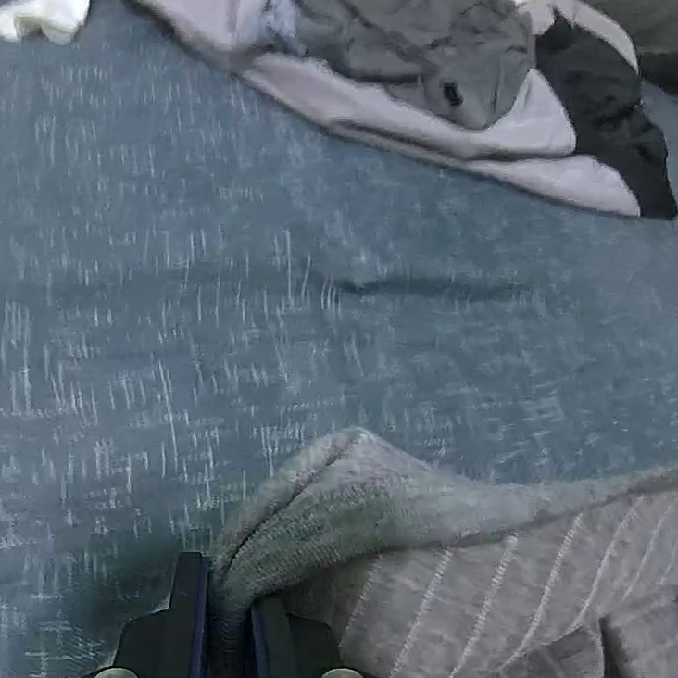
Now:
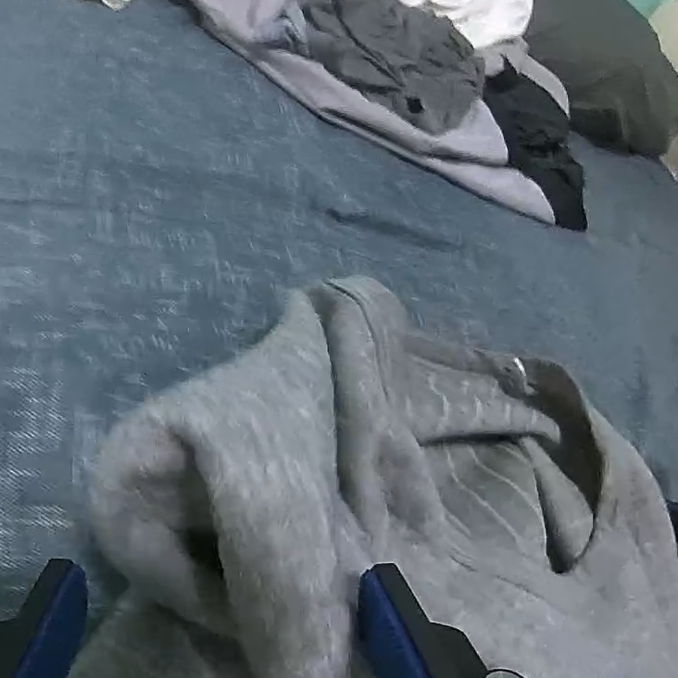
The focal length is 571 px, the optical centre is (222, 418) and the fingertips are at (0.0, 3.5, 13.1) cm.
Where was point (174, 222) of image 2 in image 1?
[118, 360]
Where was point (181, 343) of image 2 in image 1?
[121, 555]
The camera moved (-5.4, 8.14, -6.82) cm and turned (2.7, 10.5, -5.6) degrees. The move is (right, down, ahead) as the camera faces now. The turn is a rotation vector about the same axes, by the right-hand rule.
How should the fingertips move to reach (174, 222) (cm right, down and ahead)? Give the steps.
Match in image 1: (118, 360)
Lens distortion: small
Without the rotation = (118, 360) rotated by (-2.7, -10.5, 5.6) degrees = (11, 369)
Shift in x = 11 − 174 = -163 px
Pixels from centre = 11 − 222 = -211 px
Depth = (focal length × move right − pixels from centre × move ahead) ÷ shift = (571 × (-5.4) − (-211) × (-6.82)) ÷ (-163) = (-3083.4 − 1439.02) ÷ (-163) = -4522.42 ÷ (-163) = 27.7 cm
Right of the camera ≈ -2.4 cm
Down from the camera ≈ -10.0 cm
From the fingertips = (right, down, depth) − fingertips = (-2.4, -10.0, 27.7) − (0.0, 3.5, 13.1) = (-2.4, -13.5, 14.6) cm
Would the fingertips close on that exact spot? no
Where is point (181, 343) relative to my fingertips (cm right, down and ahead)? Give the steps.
Match in image 1: (121, 555)
Lens distortion: small
Without the rotation = (121, 555) rotated by (-2.7, -10.5, 5.6) degrees = (-9, 575)
Shift in y = 575 − 343 = 232 px
Pixels from centre = 575 − 418 = 157 px
Depth = (focal length × move down − pixels from centre × move ahead) ÷ shift = (571 × 8.14 − 157 × (-6.82)) ÷ 232 = (4647.94 − (-1070.74)) ÷ 232 = 5718.68 ÷ 232 = 24.6 cm
Right of the camera = (x − centre x) × depth ÷ focal length = (181 − 222) × 24.6 ÷ 571 = -1.8 cm
Down from the camera = (y − centre y) × depth ÷ focal length = (343 − 418) × 24.6 ÷ 571 = -3.2 cm
From the fingertips = (right, down, depth) − fingertips = (-1.8, -3.2, 24.6) − (0.0, 3.5, 13.1) = (-1.8, -6.7, 11.5) cm
Would the fingertips close on that exact spot? no
